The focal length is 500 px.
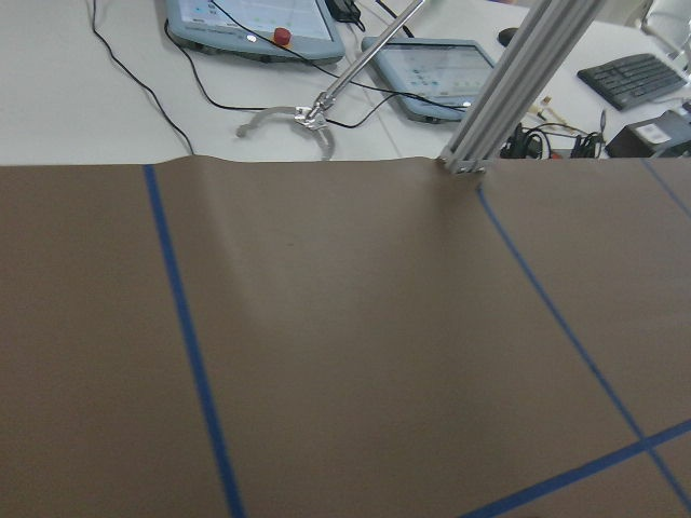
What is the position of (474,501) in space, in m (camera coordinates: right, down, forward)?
(0.106, 0.198, 0.414)

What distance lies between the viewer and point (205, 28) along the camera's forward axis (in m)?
0.807

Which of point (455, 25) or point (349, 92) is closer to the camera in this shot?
point (349, 92)

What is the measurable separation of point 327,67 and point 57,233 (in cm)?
60.3

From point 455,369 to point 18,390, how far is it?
363mm

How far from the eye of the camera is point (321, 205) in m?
0.556

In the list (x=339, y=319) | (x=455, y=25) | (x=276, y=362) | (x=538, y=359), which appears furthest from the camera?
(x=455, y=25)

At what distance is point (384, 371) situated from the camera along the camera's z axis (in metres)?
0.460

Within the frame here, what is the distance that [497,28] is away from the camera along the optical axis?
125.1 cm

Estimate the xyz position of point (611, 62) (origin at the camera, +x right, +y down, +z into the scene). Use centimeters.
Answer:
(70.5, -53.1, 132.9)

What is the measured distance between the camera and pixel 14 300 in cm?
39.3

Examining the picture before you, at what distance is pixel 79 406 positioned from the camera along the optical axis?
0.365 meters

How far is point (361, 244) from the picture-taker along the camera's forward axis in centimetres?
54.2

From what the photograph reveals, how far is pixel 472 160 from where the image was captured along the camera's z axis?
0.645m

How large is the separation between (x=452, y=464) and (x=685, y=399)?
314 millimetres

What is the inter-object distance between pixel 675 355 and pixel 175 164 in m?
0.610

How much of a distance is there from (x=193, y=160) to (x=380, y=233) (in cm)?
21.6

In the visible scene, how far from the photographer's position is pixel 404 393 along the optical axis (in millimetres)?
453

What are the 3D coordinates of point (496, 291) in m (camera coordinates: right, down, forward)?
(0.168, 0.034, 0.564)

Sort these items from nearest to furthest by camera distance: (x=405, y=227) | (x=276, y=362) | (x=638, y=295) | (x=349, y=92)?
(x=276, y=362) < (x=405, y=227) < (x=638, y=295) < (x=349, y=92)

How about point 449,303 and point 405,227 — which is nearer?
point 449,303

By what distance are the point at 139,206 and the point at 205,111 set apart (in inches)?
12.20

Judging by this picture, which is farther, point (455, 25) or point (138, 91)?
point (455, 25)
